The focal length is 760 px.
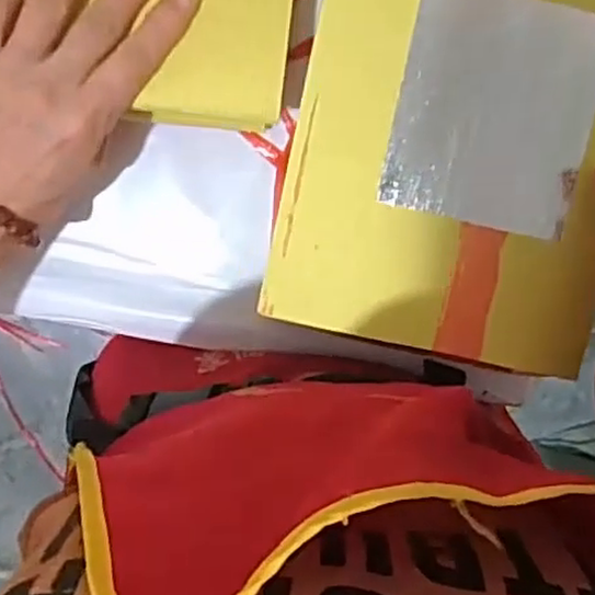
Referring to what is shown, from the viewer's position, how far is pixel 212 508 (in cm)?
22.6

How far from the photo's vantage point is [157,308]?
1.448ft

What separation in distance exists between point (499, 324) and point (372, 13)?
15.3 cm

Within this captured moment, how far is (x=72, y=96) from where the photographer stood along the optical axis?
0.336m

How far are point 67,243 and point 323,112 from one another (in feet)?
0.598

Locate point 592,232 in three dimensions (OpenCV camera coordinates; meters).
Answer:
(0.137, -0.030, 0.345)

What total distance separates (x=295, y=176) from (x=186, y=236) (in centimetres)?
11.8

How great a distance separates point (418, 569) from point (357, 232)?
168 millimetres

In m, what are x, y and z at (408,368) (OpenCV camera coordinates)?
(0.063, 0.040, 0.424)

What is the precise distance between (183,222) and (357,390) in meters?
0.174

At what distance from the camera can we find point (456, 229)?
13.59 inches

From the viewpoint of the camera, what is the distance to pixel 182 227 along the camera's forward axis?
44.5cm

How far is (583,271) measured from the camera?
35.0 centimetres

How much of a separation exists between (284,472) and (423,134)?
6.96 inches

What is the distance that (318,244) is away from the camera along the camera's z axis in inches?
13.69

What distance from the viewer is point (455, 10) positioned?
331 millimetres

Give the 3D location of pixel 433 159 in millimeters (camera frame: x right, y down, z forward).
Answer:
(62, -63, 341)

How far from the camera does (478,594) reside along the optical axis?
210 millimetres
